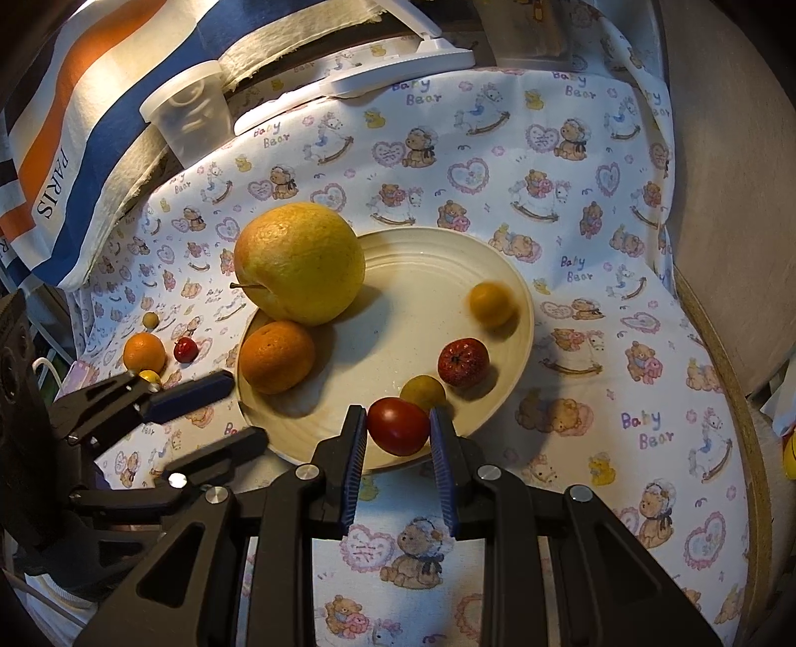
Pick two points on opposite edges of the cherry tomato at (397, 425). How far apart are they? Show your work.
Physical size: about 2.2 cm
Opposite edges: (387, 452), (407, 401)
Size in pixels = sqrt((407 - 387)^2 + (452 - 401)^2) = 55 px
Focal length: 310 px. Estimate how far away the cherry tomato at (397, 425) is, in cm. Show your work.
Distance from the camera = focal length * physical size / size in pixels = 310 * 2.2 / 55 = 12.4 cm
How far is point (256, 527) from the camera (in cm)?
6.4
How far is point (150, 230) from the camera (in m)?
0.286
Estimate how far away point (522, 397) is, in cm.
16.5
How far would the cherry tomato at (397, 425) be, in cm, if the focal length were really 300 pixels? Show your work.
Distance from the camera = focal length * physical size / size in pixels = 300 * 2.2 / 55 = 12.0 cm
